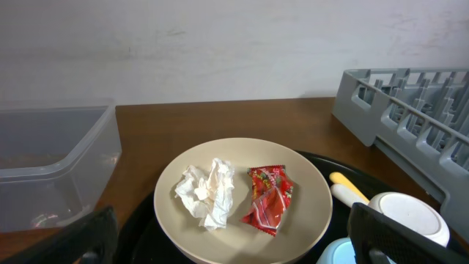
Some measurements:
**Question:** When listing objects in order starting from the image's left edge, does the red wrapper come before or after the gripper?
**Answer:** after

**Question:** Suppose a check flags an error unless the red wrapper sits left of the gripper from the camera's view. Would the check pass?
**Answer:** no

